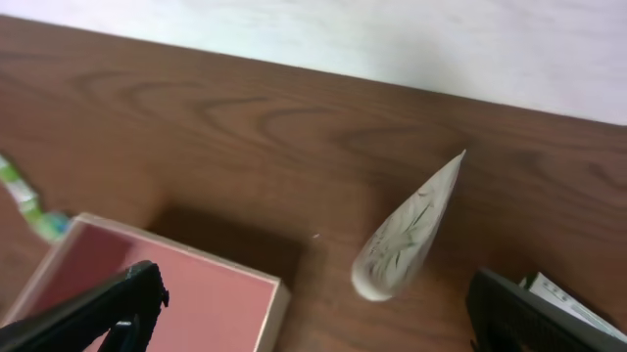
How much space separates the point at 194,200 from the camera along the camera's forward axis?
14.76 inches

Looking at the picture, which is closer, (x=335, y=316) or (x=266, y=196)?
(x=335, y=316)

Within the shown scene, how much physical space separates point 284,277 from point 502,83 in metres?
0.345

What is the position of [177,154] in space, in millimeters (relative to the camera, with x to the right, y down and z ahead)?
(-169, -26, 405)

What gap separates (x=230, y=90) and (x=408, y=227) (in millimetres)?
347

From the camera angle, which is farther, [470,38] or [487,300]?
[470,38]

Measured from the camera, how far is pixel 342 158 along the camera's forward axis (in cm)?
39.2

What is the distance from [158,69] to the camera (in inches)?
18.47

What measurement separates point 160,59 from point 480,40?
43.6 centimetres

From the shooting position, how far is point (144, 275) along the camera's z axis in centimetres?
8.9

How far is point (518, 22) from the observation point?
313 mm

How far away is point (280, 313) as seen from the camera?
28.8 cm

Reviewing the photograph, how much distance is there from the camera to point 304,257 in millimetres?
341

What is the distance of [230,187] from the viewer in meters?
0.381

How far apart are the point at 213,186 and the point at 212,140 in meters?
0.066

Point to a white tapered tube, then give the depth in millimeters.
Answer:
(407, 235), 181 millimeters

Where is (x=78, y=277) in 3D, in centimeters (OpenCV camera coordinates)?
(-20.6, 9.1, 27.9)

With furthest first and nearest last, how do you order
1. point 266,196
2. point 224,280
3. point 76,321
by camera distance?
point 266,196, point 224,280, point 76,321
